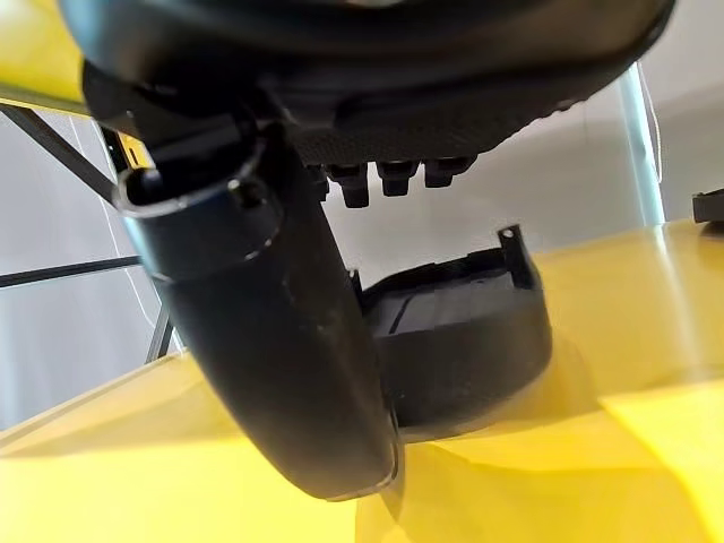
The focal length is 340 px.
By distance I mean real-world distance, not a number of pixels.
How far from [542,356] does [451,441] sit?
0.176 ft

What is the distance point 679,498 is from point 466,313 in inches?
3.19

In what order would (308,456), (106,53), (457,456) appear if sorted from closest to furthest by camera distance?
(106,53) → (308,456) → (457,456)

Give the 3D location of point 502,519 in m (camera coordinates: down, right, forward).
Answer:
(0.060, 0.036, 0.086)

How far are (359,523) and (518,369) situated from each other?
8.0 cm

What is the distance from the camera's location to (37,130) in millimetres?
487

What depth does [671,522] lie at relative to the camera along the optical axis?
70 mm

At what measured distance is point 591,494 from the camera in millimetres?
83

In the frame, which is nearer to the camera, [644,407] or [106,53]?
[106,53]

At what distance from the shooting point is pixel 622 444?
0.09 m

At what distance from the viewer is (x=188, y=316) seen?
0.199ft

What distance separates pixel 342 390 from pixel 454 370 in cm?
7.3

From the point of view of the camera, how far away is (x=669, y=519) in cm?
7.1

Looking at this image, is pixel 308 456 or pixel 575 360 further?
pixel 575 360

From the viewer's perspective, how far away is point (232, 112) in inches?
2.21

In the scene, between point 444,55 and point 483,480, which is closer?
point 444,55

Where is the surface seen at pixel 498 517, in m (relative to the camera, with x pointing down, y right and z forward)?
(0.060, 0.035, 0.087)

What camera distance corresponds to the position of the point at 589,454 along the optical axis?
0.09m

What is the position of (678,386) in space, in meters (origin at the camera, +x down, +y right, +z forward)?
(0.033, 0.101, 0.109)

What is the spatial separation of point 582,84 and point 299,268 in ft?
0.18

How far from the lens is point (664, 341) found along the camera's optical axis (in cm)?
14.6

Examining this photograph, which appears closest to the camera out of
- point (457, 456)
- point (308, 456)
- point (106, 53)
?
point (106, 53)

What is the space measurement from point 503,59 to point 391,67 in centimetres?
1.7
